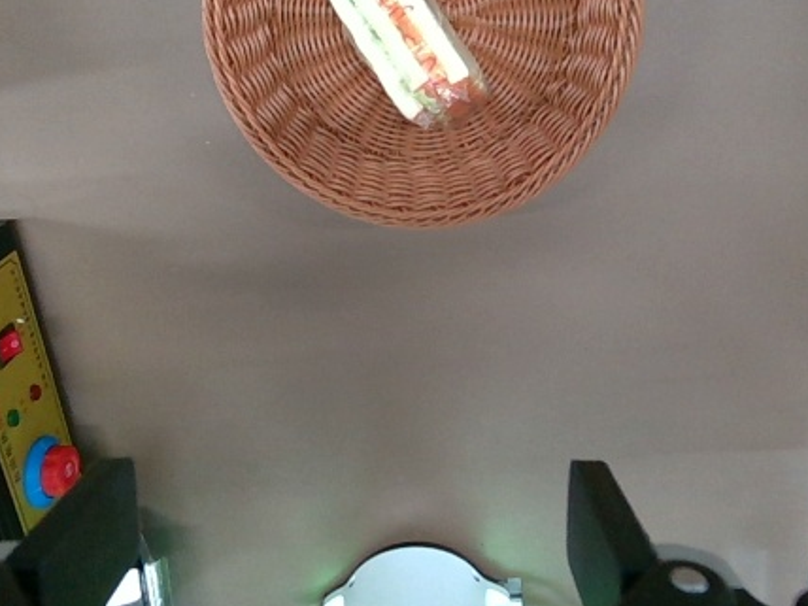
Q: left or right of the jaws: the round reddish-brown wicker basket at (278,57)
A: Left.
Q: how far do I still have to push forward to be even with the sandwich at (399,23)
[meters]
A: 0.311 m.
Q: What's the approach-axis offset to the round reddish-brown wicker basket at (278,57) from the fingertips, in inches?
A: 15.7 in.
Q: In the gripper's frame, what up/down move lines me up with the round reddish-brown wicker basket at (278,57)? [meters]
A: Up: 0.119 m.
